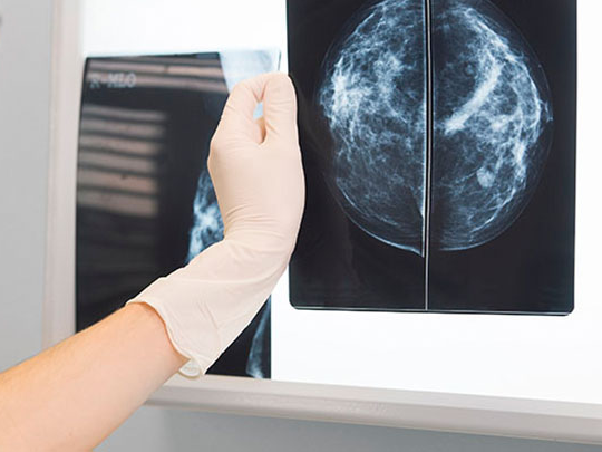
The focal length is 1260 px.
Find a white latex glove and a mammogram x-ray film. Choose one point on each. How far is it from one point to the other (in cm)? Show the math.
White latex glove: at (246, 221), depth ≈ 83.5 cm
Mammogram x-ray film: at (156, 181), depth ≈ 90.8 cm
Offset in the image plane ≈ 6.9 cm
Depth offset = 90.8 − 83.5 = 7.3 cm
Straight-line distance = √(offset in the image plane² + depth offset²) = √(6.9² + 7.3²) = 10.0 cm
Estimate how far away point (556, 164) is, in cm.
80.7
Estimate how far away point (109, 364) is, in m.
0.755
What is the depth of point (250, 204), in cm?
83.5
